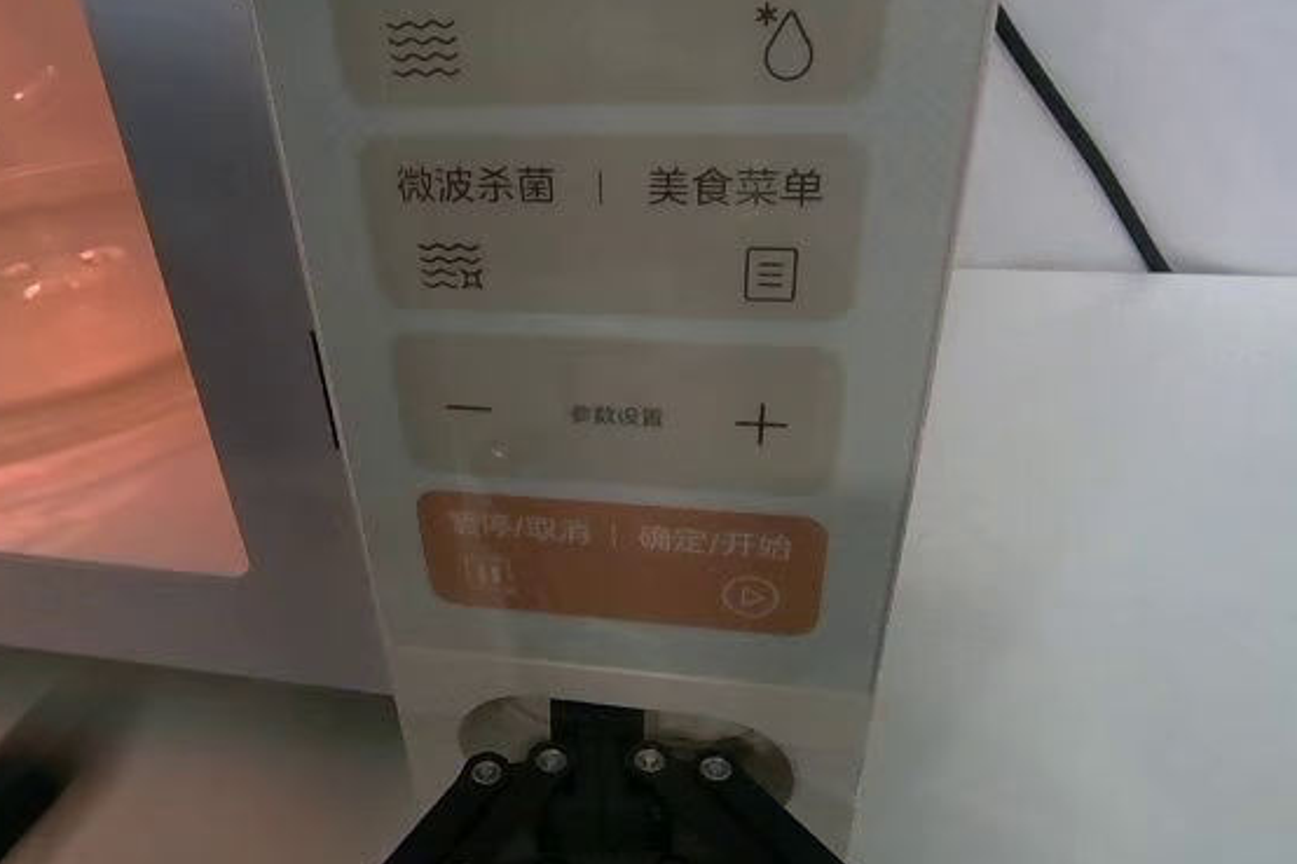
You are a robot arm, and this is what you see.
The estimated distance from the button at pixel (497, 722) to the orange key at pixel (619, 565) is 3.8 centimeters.
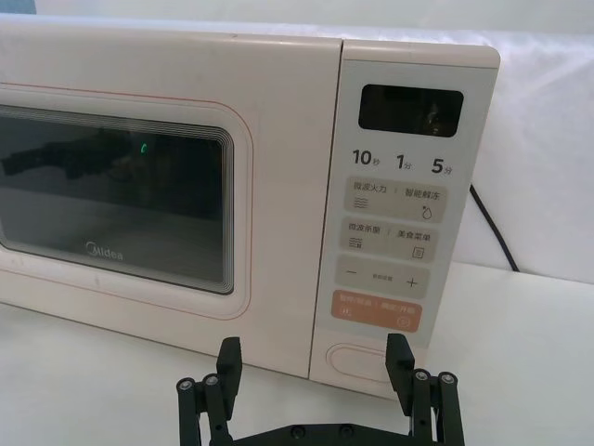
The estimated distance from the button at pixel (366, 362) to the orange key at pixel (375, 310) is 4.4 centimeters.
